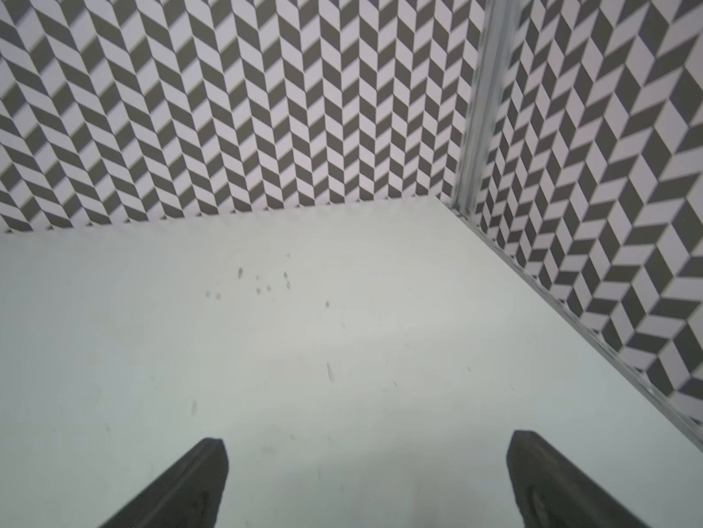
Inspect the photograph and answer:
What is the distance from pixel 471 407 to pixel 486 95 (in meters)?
0.434

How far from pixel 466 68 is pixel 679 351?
408 mm

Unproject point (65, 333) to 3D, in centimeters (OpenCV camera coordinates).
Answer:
(-25.0, 5.7, 24.4)

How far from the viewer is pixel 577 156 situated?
345 millimetres

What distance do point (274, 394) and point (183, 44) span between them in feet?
1.347

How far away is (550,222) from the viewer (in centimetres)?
38.6

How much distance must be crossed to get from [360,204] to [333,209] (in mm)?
45

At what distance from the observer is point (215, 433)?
0.597 ft

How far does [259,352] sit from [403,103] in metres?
0.401

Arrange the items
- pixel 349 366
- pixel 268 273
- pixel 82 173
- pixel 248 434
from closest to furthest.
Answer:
pixel 248 434
pixel 349 366
pixel 268 273
pixel 82 173

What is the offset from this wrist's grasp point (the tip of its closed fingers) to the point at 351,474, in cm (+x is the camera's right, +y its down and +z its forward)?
(0.3, 6.0, 7.4)

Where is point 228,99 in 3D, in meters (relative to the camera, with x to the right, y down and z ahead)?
(-0.172, -0.213, 0.407)

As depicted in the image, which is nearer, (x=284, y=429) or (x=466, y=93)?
(x=284, y=429)

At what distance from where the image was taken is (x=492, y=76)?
447 mm

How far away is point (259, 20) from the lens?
0.375 m

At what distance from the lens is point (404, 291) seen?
30.4 centimetres

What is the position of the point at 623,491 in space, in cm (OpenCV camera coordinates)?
(15.1, 11.8, 16.8)

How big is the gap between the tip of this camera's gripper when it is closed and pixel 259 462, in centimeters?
10.8

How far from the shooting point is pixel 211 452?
0.290ft

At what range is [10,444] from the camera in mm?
172

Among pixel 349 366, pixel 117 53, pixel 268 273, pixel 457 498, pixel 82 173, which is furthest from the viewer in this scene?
pixel 82 173

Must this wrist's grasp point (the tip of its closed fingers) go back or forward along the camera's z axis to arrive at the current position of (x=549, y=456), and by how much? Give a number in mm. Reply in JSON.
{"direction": "back", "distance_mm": 22}

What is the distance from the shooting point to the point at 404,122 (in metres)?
0.474

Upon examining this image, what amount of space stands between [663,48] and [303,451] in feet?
1.341

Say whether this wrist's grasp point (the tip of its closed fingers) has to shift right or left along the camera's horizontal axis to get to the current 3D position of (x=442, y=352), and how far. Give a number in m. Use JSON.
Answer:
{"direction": "right", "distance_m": 0.077}

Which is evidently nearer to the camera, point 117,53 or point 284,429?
point 284,429
